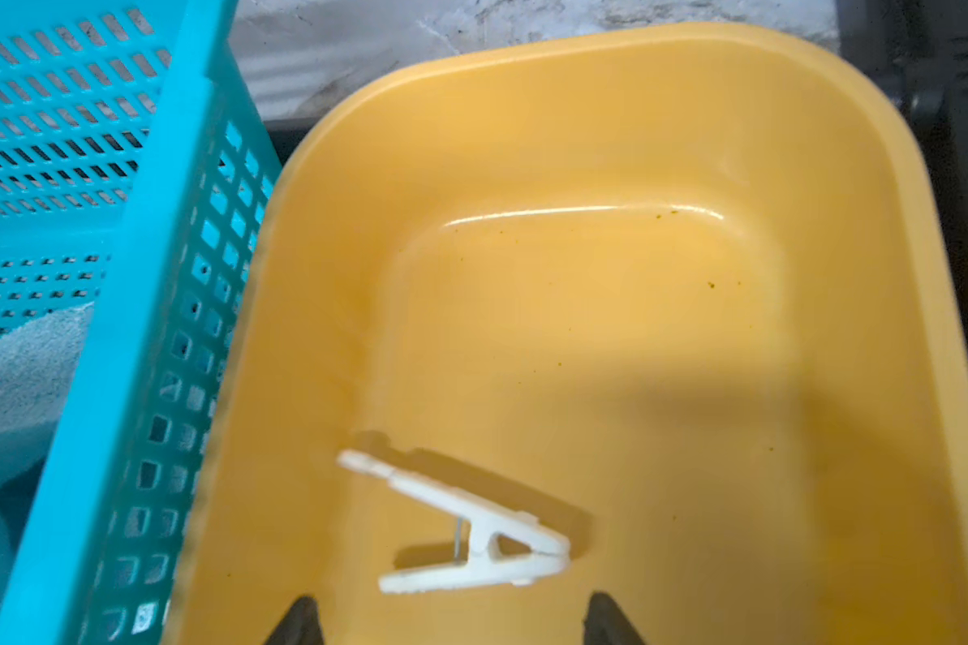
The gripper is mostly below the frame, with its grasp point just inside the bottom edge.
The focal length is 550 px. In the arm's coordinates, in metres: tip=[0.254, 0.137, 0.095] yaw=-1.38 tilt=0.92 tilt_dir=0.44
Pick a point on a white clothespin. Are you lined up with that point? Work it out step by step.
White clothespin: pixel (491, 552)
Where the gripper would land if it went straight down: (534, 604)
Gap right in the picture ≈ -0.012 m
Gap up in the picture ≈ 0.013 m
Picture right, in the arm's axes = (cos(yaw), sin(yaw)) = (cos(-1.38), sin(-1.38)) = (0.190, -0.982)
Picture up, in the arm's axes = (-sin(yaw), cos(yaw)) = (0.982, 0.190)
Move = gap right * picture right + gap up * picture up = -0.012 * (0.190, -0.982) + 0.013 * (0.982, 0.190) = (0.010, 0.014) m
Target = tip + move = (0.254, 0.137) + (0.010, 0.014) = (0.264, 0.151) m
Distance to move = sqrt(0.010^2 + 0.014^2) = 0.017 m
Lined up (within 0.02 m)? 0.017 < 0.02, so yes
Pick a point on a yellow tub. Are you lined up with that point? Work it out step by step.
Yellow tub: pixel (612, 303)
Where the gripper would land if it went straight down: (534, 604)
Gap right in the picture ≈ 0.032 m
Gap up in the picture ≈ 0.085 m
Picture right, in the arm's axes = (cos(yaw), sin(yaw)) = (cos(-1.38), sin(-1.38)) = (0.190, -0.982)
Picture up, in the arm's axes = (-sin(yaw), cos(yaw)) = (0.982, 0.190)
Move = gap right * picture right + gap up * picture up = 0.032 * (0.190, -0.982) + 0.085 * (0.982, 0.190) = (0.090, -0.015) m
Target = tip + move = (0.254, 0.137) + (0.090, -0.015) = (0.344, 0.122) m
Distance to move = sqrt(0.090^2 + (-0.015)^2) = 0.091 m
Lined up (within 0.02 m)? 0.091 >= 0.02, so no
